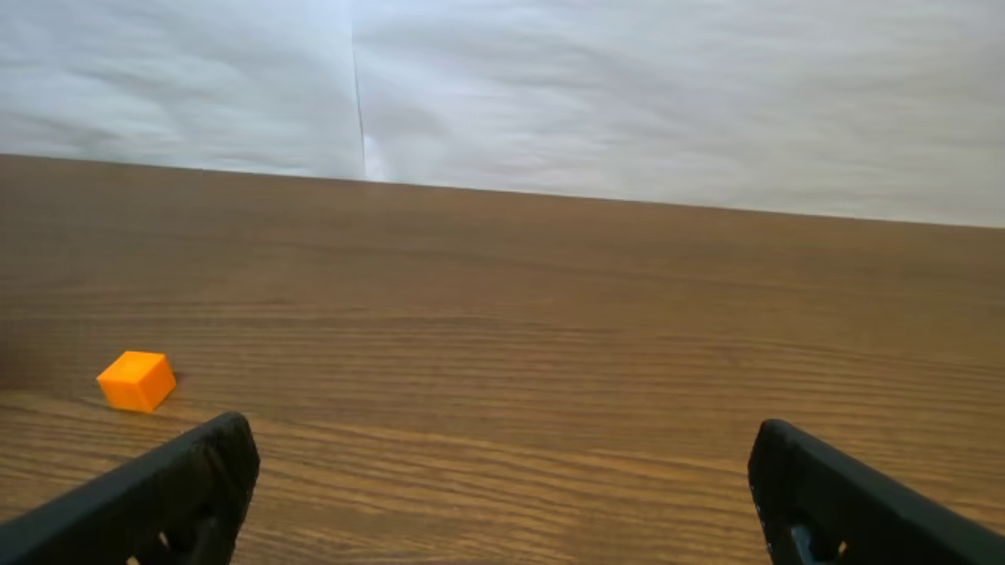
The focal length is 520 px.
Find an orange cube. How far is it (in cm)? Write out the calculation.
Location: (137, 379)
Edges: (136, 352), (136, 410)
Size in the image = 410 − 352 = 58 px
Actual size ≈ 3.7 cm
Depth = focal length × actual size ÷ size in the image = 520 × 3.7 ÷ 58 = 33.2 cm
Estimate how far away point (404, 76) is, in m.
0.572
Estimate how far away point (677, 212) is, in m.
0.605
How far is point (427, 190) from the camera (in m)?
0.629
